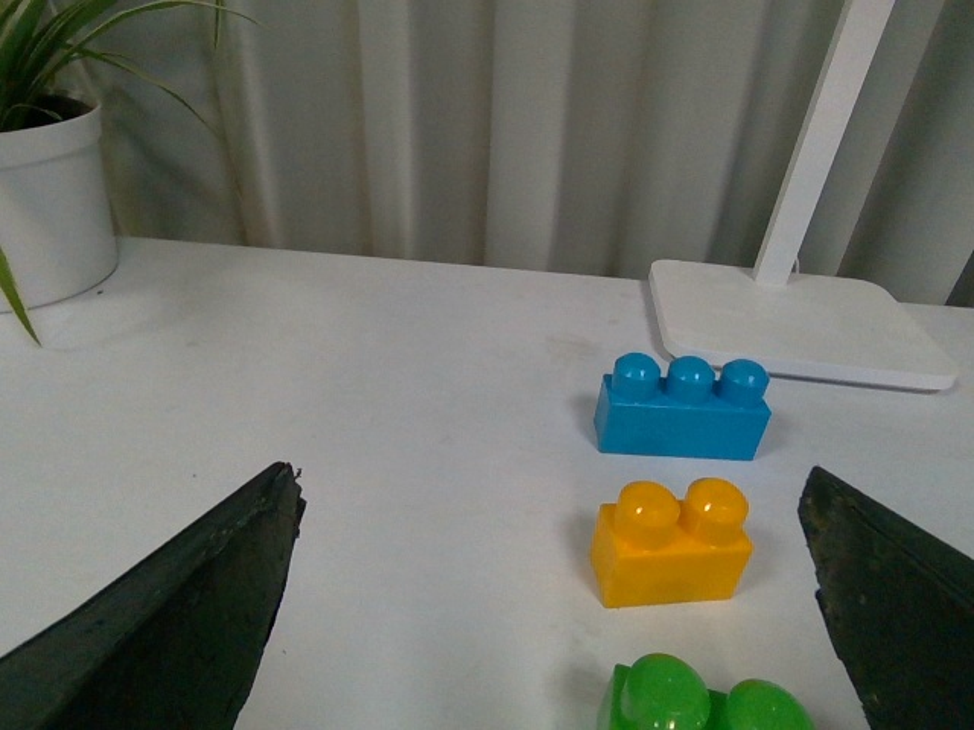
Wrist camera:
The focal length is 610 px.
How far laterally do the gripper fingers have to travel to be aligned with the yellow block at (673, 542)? right by 7.2 centimetres
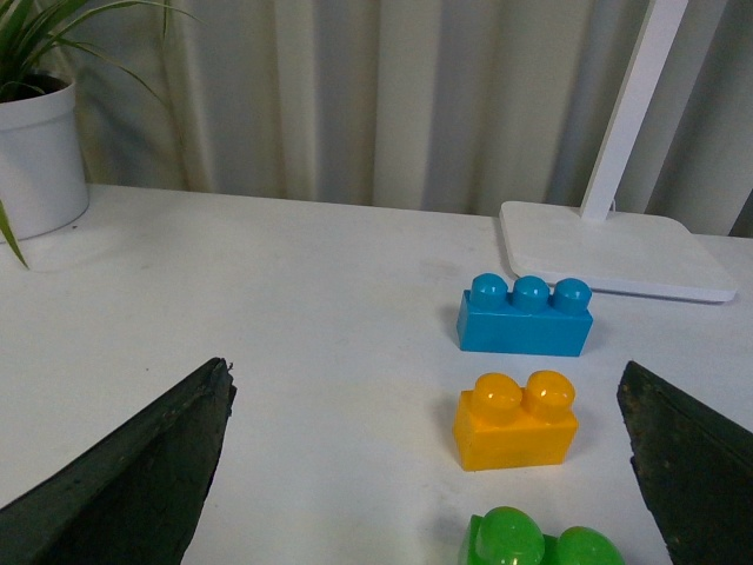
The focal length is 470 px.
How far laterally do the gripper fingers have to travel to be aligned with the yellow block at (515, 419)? right by 7.0 centimetres
